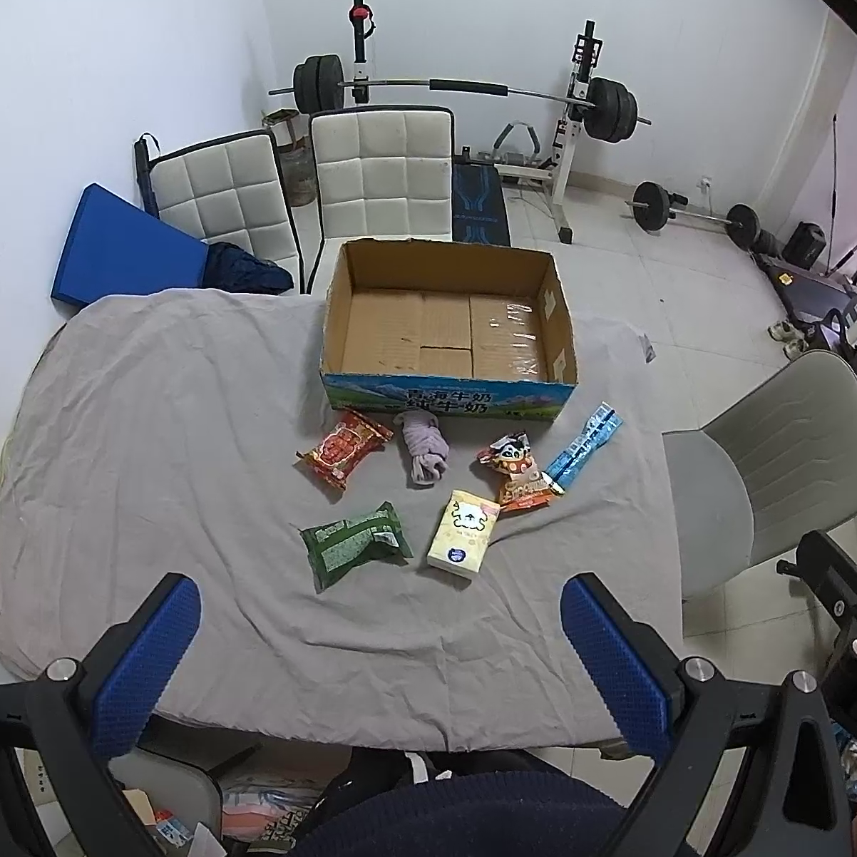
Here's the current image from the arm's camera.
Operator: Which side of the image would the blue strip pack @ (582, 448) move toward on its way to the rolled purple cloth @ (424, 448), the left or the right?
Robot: left
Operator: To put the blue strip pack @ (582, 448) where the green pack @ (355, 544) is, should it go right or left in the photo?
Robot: left
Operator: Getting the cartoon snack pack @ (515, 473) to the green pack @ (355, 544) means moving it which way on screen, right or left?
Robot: left
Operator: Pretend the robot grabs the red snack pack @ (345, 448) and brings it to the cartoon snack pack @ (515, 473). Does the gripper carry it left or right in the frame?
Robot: right
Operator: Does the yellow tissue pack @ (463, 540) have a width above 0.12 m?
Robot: no
